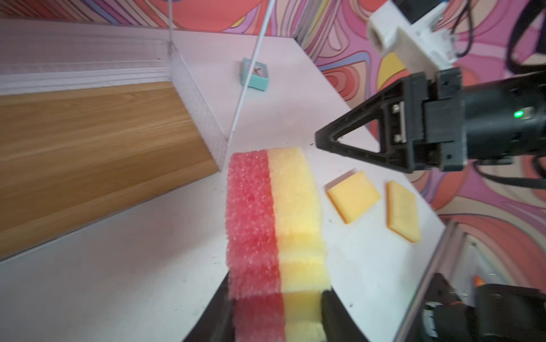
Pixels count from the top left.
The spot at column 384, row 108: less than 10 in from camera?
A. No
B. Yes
B
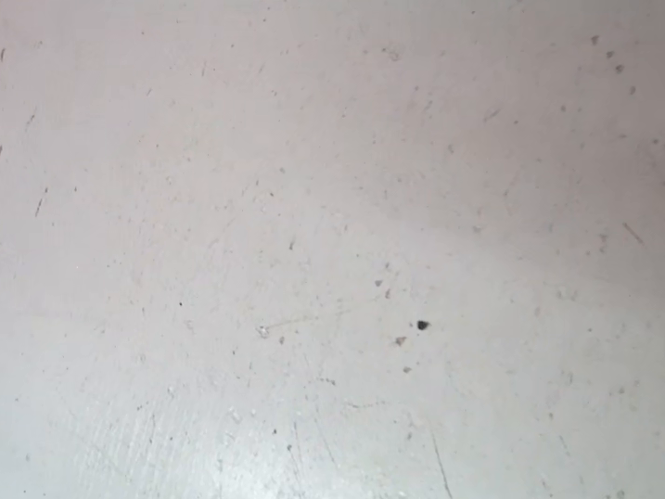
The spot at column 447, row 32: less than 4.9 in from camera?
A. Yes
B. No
B
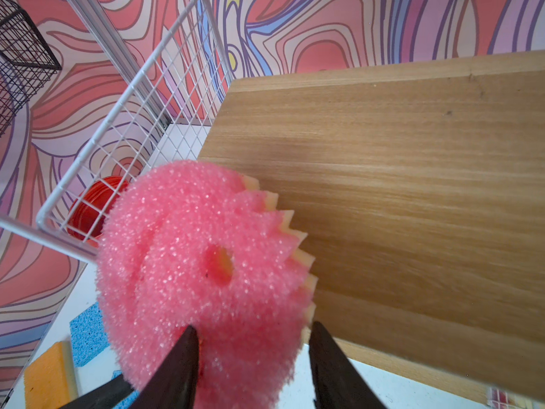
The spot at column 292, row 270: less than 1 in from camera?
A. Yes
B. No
B
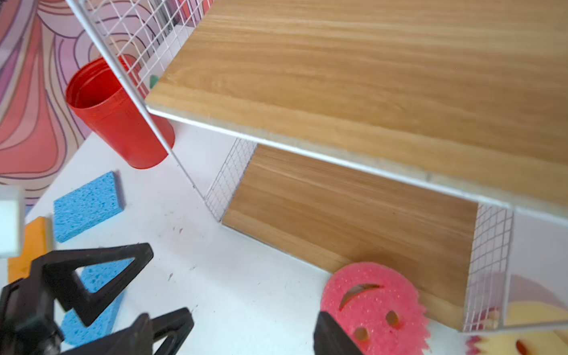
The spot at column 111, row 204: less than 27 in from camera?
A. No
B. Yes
B
